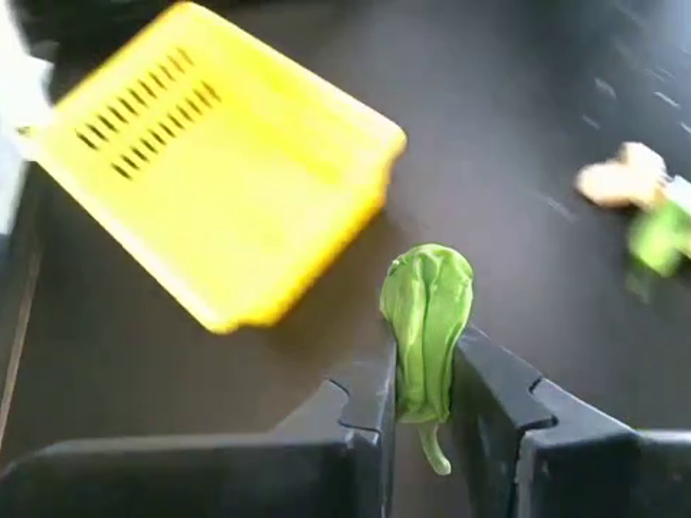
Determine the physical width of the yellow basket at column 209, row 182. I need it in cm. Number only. 14.8
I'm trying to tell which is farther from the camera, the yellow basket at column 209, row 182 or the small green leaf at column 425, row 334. yellow basket
